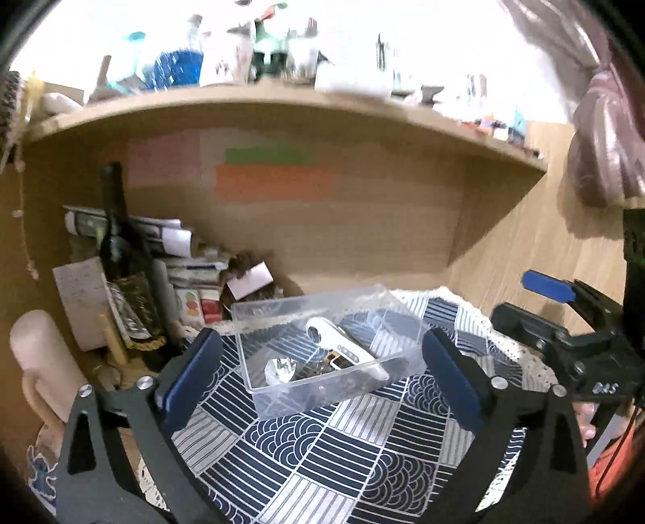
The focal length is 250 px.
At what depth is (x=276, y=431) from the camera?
0.768 feet

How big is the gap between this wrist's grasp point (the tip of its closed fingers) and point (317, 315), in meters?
0.297

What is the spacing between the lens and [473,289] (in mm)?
482

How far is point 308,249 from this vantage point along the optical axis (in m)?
0.472

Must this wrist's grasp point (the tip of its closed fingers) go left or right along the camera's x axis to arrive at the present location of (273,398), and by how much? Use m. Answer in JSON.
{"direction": "left", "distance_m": 0.050}

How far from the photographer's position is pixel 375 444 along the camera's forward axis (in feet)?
0.738

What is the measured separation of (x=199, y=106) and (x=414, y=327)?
390mm

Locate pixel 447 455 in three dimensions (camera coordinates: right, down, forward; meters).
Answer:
(0.151, 0.232, 0.198)

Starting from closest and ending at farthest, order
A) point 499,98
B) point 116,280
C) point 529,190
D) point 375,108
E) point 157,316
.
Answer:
point 375,108
point 116,280
point 157,316
point 529,190
point 499,98

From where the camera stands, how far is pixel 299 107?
0.197m

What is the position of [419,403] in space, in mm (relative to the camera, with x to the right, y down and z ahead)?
(134, 194, 279)

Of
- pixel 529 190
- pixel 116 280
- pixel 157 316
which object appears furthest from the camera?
pixel 529 190

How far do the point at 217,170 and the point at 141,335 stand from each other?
281 mm

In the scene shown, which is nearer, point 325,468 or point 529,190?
point 325,468

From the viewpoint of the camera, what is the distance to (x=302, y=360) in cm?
34.8

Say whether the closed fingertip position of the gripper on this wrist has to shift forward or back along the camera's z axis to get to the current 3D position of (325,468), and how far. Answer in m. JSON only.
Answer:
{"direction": "forward", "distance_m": 0.064}

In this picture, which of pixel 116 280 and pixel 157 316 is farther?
pixel 157 316

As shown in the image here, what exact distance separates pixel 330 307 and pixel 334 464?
10.41 inches

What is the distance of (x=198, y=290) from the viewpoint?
33.1 cm

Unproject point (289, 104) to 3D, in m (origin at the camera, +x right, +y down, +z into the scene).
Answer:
(-0.028, -0.135, 0.182)

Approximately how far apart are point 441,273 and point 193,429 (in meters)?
0.609

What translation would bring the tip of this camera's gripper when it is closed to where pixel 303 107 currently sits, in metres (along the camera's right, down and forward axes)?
(-0.016, -0.173, 0.062)

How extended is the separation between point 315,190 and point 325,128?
4.49 inches

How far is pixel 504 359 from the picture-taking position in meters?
0.340

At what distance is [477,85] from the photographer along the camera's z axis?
0.331 meters

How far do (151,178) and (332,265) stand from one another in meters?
0.385

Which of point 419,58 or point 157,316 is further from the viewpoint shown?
point 419,58
